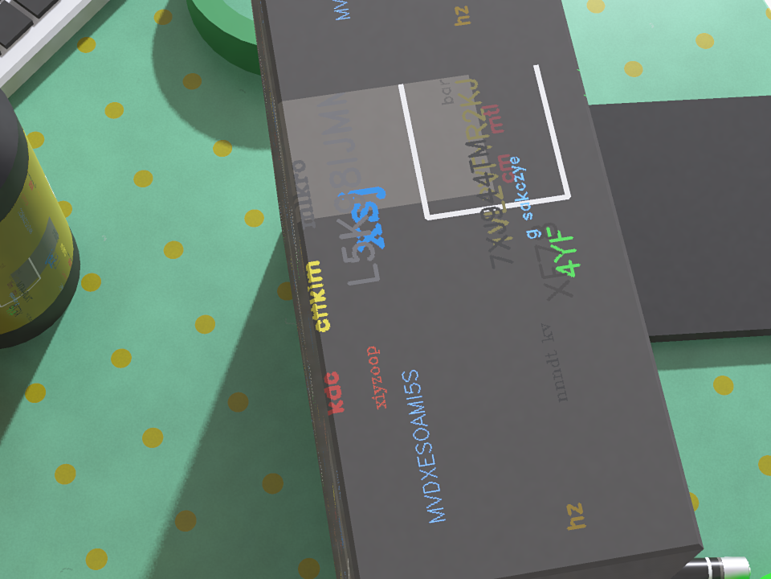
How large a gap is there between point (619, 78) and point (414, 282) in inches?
14.94

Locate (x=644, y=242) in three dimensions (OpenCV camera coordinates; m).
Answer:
(0.103, -0.019, 0.546)

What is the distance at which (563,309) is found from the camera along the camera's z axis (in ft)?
0.742

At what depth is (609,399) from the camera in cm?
22.0

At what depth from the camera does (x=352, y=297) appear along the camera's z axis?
8.92 inches

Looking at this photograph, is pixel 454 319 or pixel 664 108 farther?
pixel 664 108

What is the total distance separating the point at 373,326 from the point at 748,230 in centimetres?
35.7

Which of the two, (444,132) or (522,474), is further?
(444,132)

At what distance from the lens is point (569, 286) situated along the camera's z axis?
8.96 inches

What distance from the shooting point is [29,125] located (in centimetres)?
57.1

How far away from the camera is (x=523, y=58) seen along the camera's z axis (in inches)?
9.62

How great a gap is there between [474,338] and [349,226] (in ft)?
0.094

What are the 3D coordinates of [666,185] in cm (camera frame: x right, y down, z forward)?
(11.4, -4.2, 55.6)

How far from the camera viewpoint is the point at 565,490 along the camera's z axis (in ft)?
0.704

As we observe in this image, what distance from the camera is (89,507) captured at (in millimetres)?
510

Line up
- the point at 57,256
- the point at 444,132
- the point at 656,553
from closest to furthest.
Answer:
the point at 656,553, the point at 444,132, the point at 57,256

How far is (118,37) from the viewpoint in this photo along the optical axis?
588 mm

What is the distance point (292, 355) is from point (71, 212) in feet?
0.361

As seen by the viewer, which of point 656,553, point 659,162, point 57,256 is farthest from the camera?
point 659,162

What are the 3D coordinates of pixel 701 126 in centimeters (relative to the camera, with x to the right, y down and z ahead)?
(13.1, -6.7, 56.6)

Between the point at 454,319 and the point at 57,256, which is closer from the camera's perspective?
the point at 454,319

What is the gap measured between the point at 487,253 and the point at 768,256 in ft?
1.124

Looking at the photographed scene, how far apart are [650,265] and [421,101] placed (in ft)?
1.044
